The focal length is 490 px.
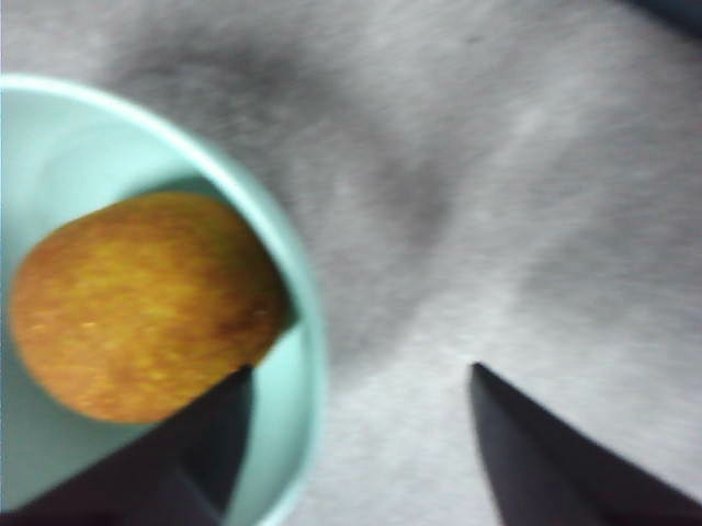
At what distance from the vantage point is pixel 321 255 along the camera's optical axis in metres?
0.15

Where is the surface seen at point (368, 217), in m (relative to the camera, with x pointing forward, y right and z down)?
(0.148, 0.002, -0.013)

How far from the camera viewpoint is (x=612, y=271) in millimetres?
142

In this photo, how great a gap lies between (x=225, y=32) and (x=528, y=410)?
12.5 centimetres

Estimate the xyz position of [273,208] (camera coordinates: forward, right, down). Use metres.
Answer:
(0.129, -0.022, -0.014)

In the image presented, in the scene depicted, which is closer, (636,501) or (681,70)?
(636,501)

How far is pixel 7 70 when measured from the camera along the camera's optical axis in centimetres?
15.1

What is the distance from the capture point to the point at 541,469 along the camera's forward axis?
0.269ft

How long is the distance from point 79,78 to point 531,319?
15.4cm

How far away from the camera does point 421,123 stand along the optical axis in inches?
5.48

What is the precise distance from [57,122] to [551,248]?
0.13m

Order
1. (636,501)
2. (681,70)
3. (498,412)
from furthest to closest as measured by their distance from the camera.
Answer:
1. (681,70)
2. (498,412)
3. (636,501)

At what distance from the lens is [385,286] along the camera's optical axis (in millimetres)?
153

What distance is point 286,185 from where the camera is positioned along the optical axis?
149mm

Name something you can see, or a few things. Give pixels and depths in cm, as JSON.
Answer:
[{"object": "yellowish fruit", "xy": [142, 307], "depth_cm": 11.7}, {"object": "desk", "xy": [461, 164], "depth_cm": 14.1}]

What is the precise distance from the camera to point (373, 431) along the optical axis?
16.7 cm
